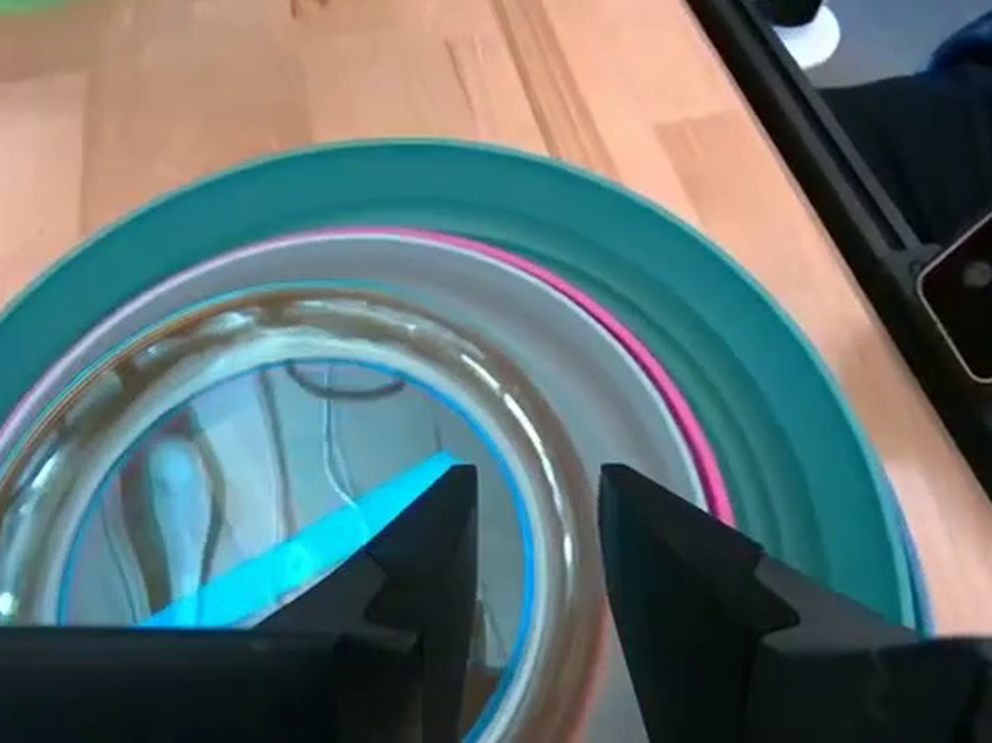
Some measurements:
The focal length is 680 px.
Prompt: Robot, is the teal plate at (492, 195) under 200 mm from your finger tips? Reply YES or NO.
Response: YES

